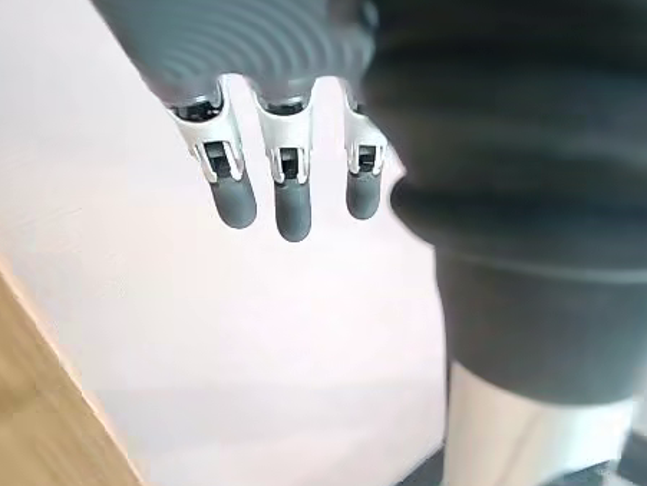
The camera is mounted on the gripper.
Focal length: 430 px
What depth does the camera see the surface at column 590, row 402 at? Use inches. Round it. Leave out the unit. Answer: 2
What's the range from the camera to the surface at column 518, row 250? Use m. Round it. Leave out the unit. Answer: 0.05
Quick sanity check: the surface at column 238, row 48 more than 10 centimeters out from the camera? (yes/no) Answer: no
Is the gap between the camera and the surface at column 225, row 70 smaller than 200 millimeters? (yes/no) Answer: yes
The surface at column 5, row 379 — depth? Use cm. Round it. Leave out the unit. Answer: 13
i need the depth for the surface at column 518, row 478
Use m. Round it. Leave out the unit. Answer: 0.06
